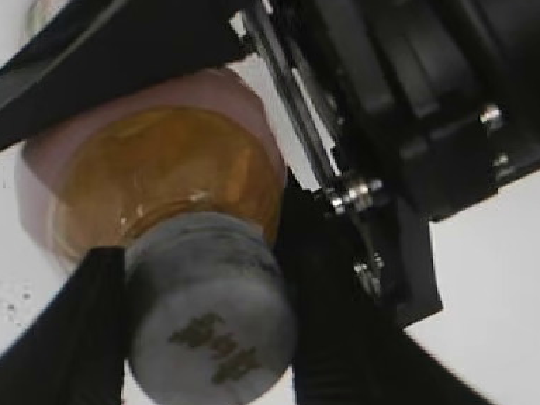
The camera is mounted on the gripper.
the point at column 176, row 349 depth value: 10.6 centimetres
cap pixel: column 210, row 331
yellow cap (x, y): No yellow cap in this image
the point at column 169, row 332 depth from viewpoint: 10.5 centimetres
